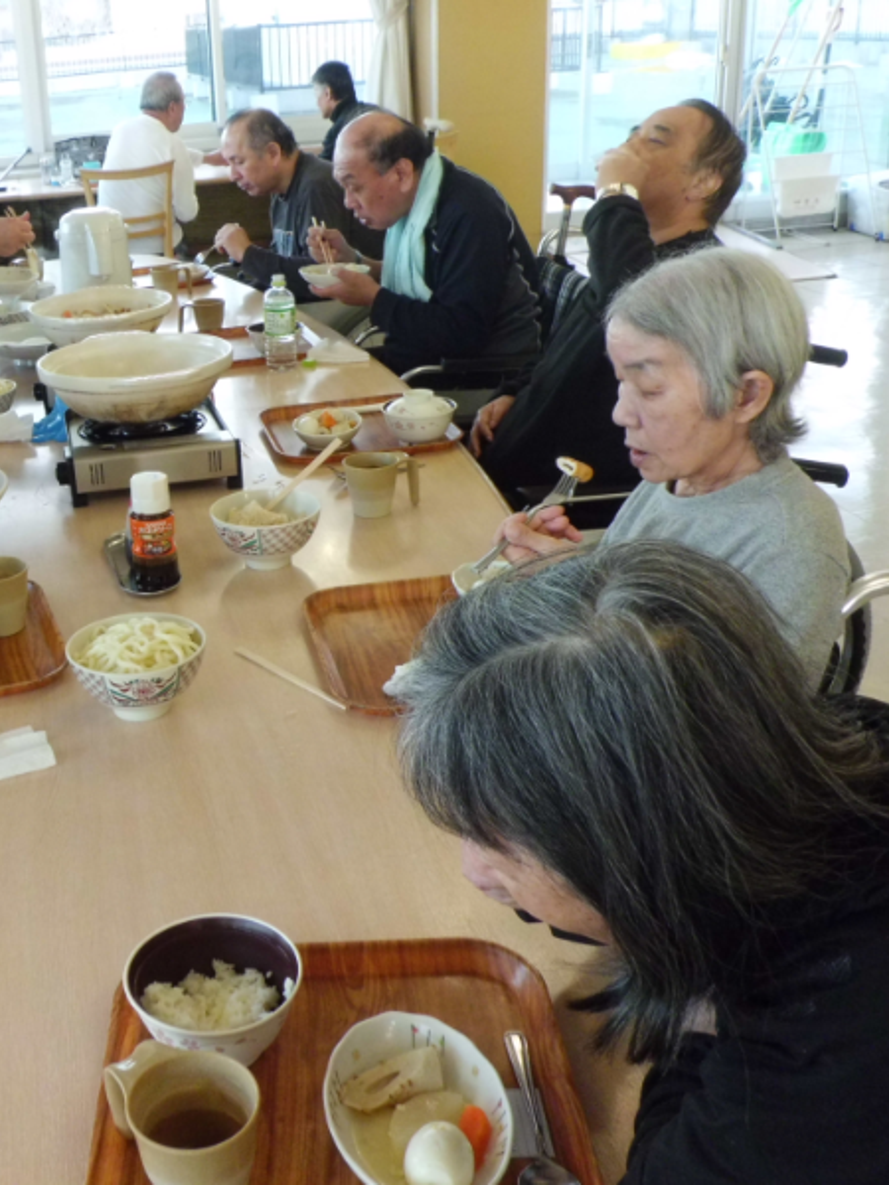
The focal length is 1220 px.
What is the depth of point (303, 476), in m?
1.817
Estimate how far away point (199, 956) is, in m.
0.958
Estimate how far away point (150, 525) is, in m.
1.672
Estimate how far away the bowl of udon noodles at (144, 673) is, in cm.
138.7
